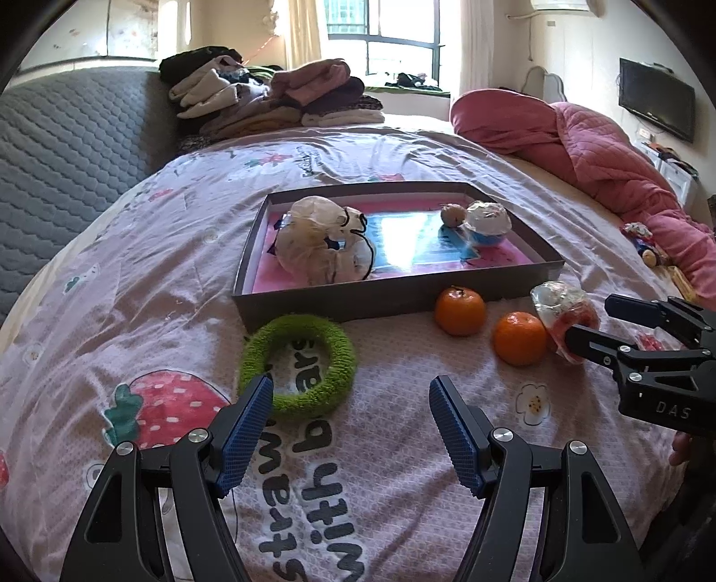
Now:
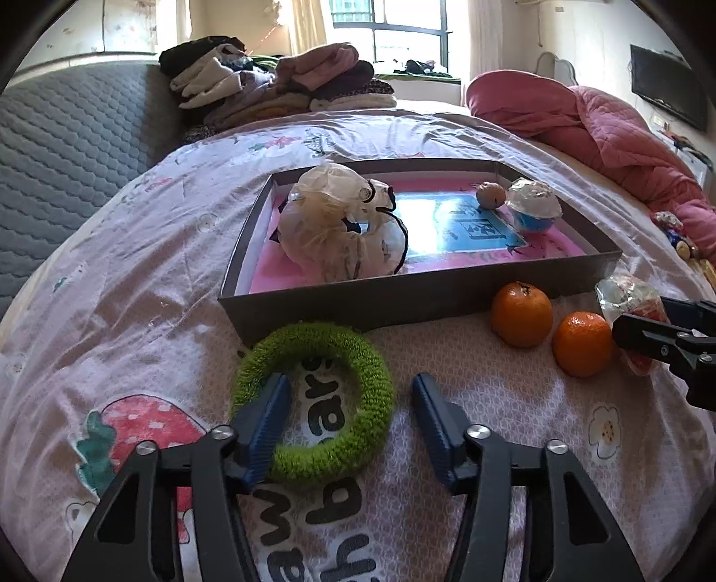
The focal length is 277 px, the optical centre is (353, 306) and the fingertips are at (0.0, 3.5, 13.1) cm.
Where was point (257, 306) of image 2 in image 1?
[258, 302]
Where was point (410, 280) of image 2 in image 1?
[374, 285]
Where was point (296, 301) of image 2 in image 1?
[287, 300]
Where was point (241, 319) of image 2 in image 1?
[246, 312]
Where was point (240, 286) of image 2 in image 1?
[246, 287]
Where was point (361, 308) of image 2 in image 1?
[337, 305]
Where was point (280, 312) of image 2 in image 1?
[275, 307]
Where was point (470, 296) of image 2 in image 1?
[425, 297]
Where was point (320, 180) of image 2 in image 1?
[308, 208]
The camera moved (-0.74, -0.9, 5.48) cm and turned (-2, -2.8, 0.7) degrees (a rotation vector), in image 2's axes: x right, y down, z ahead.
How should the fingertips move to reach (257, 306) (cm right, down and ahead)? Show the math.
Same point in image 1: (258, 302)
Lens distortion: too large to triangulate
Depth by eye ≈ 13.6 cm
Right of the camera ≈ -4.9 cm
Down from the camera ≈ 0.0 cm
From the fingertips = (right, down, depth) − fingertips = (-4.9, 0.0, 13.6) − (0.0, 3.5, 13.1) = (-4.9, -3.5, 0.5) cm
Between the fingers? no
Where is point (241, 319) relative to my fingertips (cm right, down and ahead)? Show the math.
Same point in image 1: (246, 312)
Lens distortion: small
With the camera's turn undone = (246, 312) rotated by (2, 2.8, -0.7) degrees = (261, 304)
Shift in x = 261 − 241 = 20 px
Pixels from centre = 261 − 353 = -92 px
Depth = (focal length × move right − pixels from centre × move ahead) ÷ shift = (277 × (-0.74) − (-92) × 5.48) ÷ 20 = (-204.98 − (-504.16)) ÷ 20 = 299.18 ÷ 20 = 15.0 cm
Right of the camera ≈ -6.4 cm
Down from the camera ≈ 0.7 cm
From the fingertips = (right, down, depth) − fingertips = (-6.4, 0.7, 15.0) − (0.0, 3.5, 13.1) = (-6.4, -2.8, 1.9) cm
Between the fingers? no
